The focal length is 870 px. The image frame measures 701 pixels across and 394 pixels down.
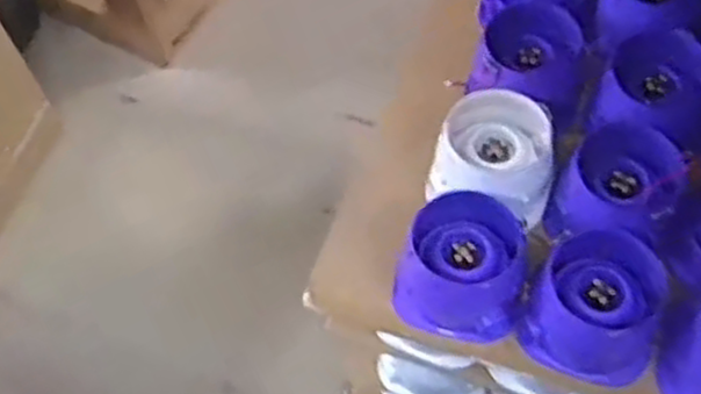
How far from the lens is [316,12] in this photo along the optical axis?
1.805 m

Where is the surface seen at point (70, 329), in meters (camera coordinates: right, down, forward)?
(-0.521, 0.246, 1.599)

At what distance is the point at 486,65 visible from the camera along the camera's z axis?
1.006 metres

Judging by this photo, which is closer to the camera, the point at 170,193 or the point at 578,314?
the point at 578,314

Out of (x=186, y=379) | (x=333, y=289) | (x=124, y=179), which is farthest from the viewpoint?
(x=124, y=179)

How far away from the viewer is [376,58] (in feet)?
5.978

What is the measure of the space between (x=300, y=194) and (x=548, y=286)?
918 mm

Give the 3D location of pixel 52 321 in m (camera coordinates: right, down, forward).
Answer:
(-0.552, 0.230, 1.595)

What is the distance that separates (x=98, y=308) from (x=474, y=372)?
0.905 meters

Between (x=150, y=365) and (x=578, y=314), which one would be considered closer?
(x=578, y=314)

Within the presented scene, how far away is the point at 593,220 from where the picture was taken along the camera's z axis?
0.898 m

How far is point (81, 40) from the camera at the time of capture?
186.5cm

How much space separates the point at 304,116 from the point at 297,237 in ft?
0.859

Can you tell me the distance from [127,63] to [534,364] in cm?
123.4

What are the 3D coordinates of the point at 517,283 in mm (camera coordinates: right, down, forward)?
(173, 89, 906)

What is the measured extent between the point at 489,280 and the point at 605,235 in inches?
4.97

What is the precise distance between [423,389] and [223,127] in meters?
0.893

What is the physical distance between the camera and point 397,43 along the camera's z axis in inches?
71.93

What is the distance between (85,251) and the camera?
5.474 feet

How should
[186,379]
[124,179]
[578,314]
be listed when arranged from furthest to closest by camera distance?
1. [124,179]
2. [186,379]
3. [578,314]

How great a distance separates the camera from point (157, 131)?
1776 mm

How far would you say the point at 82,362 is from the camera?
5.134 feet

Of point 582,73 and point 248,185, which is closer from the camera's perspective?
point 582,73
